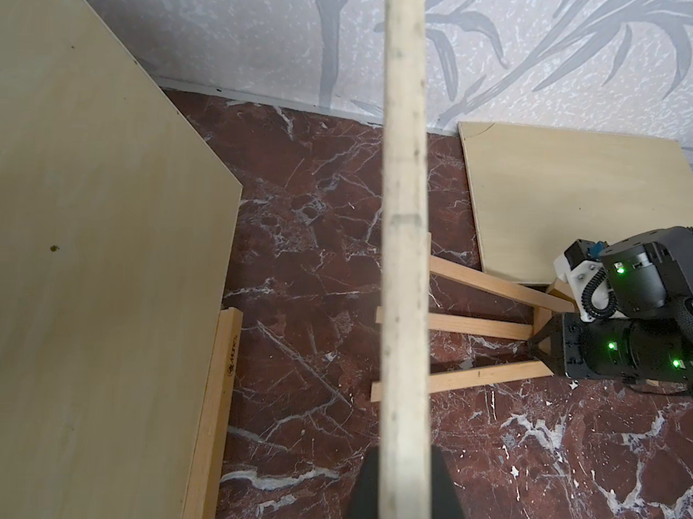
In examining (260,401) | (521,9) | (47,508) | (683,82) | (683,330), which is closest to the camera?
(47,508)

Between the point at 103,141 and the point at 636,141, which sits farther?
the point at 636,141

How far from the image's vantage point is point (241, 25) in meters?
0.525

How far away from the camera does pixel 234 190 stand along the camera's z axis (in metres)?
0.446

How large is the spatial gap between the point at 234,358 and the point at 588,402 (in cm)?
44.7

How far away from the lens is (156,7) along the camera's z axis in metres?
0.514

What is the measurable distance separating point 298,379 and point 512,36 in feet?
1.719

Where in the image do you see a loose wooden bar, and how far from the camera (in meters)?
(214, 430), 0.348 meters

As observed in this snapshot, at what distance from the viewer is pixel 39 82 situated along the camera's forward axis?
0.252m

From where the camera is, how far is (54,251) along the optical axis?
251 mm

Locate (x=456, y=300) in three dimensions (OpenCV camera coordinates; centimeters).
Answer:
(15.4, 5.3, 49.4)

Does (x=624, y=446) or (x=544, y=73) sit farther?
(x=544, y=73)

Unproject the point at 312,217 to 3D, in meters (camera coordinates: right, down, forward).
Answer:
(-0.041, -0.054, 0.517)

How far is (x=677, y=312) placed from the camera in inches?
10.13

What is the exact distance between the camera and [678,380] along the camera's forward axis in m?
0.271

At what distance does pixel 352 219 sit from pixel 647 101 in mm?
559

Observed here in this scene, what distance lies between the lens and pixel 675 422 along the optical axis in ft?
1.509

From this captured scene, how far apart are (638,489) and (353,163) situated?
560 millimetres
